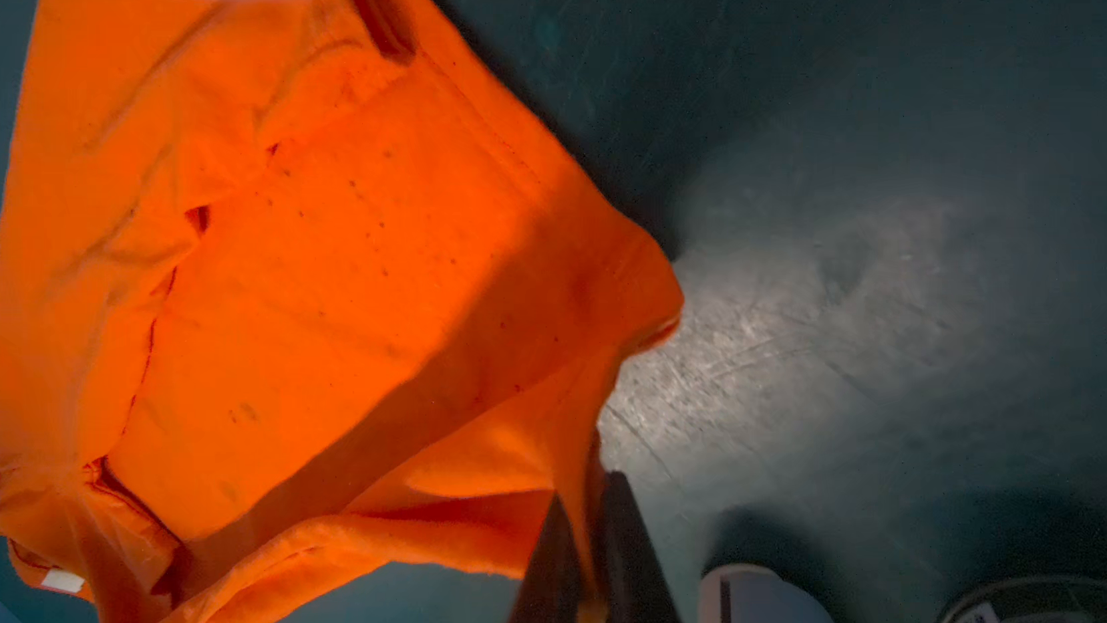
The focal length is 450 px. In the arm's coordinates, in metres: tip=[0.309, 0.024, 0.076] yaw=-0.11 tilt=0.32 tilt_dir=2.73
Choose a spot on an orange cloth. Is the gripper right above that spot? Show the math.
Orange cloth: at (327, 297)
Going straight down, the gripper lands at: (623, 365)
Error right in the picture ≈ -0.125 m
Error up in the picture ≈ -0.001 m
Picture right, in the arm's axes = (cos(yaw), sin(yaw)) = (cos(-0.11), sin(-0.11)) = (0.994, -0.110)
Picture up, in the arm's axes = (-sin(yaw), cos(yaw)) = (0.110, 0.994)
Move = error right × picture right + error up × picture up = -0.125 × (0.994, -0.110) + (-0.001) × (0.110, 0.994) = (-0.124, 0.013) m
Goal = tip + move = (0.309, 0.024) + (-0.124, 0.013) = (0.185, 0.037) m
Length of the move = √((-0.124)² + 0.013²) = 0.125 m
Lined up (within 0.02 m)? 0.125 ≥ 0.02, so no
